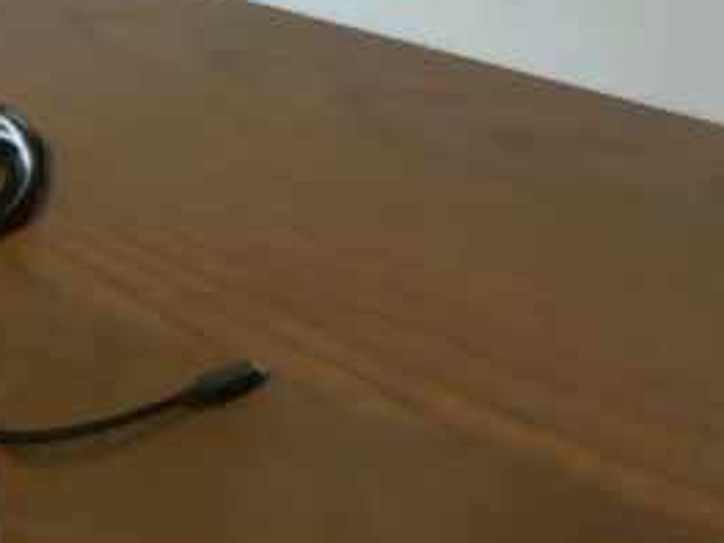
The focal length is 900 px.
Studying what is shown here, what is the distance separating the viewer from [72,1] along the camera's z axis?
639 millimetres

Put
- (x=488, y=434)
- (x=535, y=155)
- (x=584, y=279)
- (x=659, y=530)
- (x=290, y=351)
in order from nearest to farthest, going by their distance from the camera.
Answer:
(x=659, y=530) → (x=488, y=434) → (x=290, y=351) → (x=584, y=279) → (x=535, y=155)

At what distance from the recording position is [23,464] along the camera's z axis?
1.028 ft

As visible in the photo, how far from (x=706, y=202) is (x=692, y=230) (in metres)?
0.034

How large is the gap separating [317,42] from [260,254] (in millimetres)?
257

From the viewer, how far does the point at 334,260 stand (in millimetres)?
422

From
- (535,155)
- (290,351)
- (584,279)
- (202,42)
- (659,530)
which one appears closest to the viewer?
(659,530)

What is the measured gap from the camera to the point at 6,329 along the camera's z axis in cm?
36.4

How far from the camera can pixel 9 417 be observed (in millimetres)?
329

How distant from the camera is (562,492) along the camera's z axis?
1.066 feet

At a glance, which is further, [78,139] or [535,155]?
[535,155]

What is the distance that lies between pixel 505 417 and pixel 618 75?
33.3 cm

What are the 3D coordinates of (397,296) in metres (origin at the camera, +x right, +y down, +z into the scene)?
(0.017, 0.010, 0.405)

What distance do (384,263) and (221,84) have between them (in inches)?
7.91

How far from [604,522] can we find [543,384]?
0.221 feet

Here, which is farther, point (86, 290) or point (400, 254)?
point (400, 254)

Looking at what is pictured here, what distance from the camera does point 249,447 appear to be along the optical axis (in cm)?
32.8

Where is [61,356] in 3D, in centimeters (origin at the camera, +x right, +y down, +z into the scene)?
(-11.5, 3.2, 35.5)

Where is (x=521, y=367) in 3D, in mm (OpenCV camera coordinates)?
(67, 40, 376)

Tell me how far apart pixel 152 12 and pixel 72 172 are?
22.5 centimetres

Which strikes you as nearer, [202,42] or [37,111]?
[37,111]

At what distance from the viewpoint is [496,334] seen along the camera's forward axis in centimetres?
39.1

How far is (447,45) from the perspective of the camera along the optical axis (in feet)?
2.081
